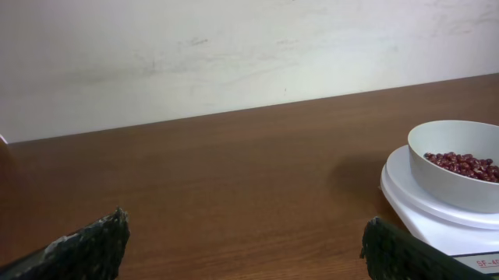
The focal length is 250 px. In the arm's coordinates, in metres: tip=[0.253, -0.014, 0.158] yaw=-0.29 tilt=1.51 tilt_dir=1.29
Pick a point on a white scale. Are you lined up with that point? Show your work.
White scale: pixel (458, 230)
Spot straight below the gripper: below the image
Gap right in the image ≈ 0.190 m
Gap up in the image ≈ 0.107 m
Image right, in the arm's axes = (cos(yaw), sin(yaw)) = (cos(-0.29), sin(-0.29)) = (0.958, -0.286)
Image up, in the arm's axes = (-sin(yaw), cos(yaw)) = (0.286, 0.958)
Move = gap right · image right + gap up · image up = 0.190 · (0.958, -0.286) + 0.107 · (0.286, 0.958) = (0.213, 0.048) m
Target = tip + move = (0.253, -0.014) + (0.213, 0.048) = (0.466, 0.034) m
Distance to move = √(0.213² + 0.048²) = 0.218 m
Lined up (within 0.02 m)? 0.218 ≥ 0.02, so no
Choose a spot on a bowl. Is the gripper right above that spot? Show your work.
Bowl: pixel (463, 137)
Spot straight below the gripper: below the image
Gap right in the image ≈ 0.249 m
Gap up in the image ≈ 0.201 m
Image right, in the arm's axes = (cos(yaw), sin(yaw)) = (cos(-0.29), sin(-0.29)) = (0.958, -0.286)
Image up, in the arm's axes = (-sin(yaw), cos(yaw)) = (0.286, 0.958)
Move = gap right · image right + gap up · image up = 0.249 · (0.958, -0.286) + 0.201 · (0.286, 0.958) = (0.296, 0.121) m
Target = tip + move = (0.253, -0.014) + (0.296, 0.121) = (0.549, 0.107) m
Distance to move = √(0.296² + 0.121²) = 0.320 m
Lined up (within 0.02 m)? 0.320 ≥ 0.02, so no
